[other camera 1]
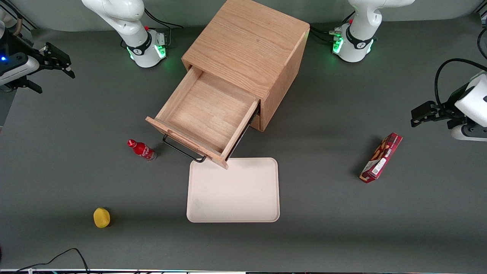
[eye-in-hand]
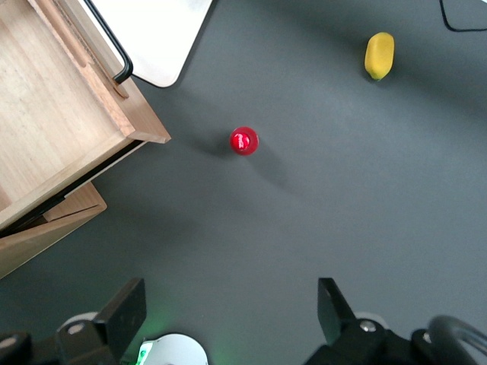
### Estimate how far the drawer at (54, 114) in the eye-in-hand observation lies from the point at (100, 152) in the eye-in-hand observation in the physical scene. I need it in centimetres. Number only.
13.6

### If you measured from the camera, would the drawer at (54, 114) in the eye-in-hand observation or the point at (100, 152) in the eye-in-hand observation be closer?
point at (100, 152) in the eye-in-hand observation

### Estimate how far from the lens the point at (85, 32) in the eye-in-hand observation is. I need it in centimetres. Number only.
35.1

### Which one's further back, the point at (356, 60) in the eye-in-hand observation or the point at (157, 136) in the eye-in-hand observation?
point at (356, 60) in the eye-in-hand observation

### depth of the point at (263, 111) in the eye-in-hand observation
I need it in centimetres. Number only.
62.6

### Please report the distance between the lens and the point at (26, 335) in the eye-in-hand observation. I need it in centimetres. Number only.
9.9

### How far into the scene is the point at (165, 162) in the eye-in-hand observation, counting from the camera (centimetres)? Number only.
65.0

